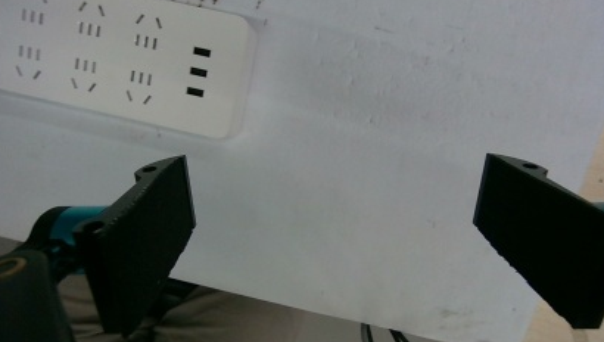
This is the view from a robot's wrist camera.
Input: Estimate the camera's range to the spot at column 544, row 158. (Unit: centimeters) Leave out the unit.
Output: 24.6
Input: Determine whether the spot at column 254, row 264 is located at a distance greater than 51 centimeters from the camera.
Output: no
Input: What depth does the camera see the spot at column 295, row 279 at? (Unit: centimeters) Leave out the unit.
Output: 27.3
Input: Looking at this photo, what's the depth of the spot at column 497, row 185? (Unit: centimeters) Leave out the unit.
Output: 9.4
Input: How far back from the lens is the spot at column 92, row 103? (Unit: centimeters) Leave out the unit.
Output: 23.1
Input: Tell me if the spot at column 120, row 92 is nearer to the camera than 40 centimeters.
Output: yes
